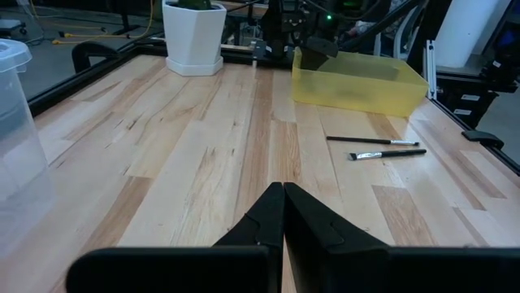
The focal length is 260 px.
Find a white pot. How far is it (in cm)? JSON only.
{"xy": [193, 27], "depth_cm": 53.1}
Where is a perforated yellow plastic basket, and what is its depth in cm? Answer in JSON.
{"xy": [361, 82], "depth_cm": 48.1}
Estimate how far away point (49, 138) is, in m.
0.36
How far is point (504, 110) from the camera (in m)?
2.78
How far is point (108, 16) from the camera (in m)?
4.82
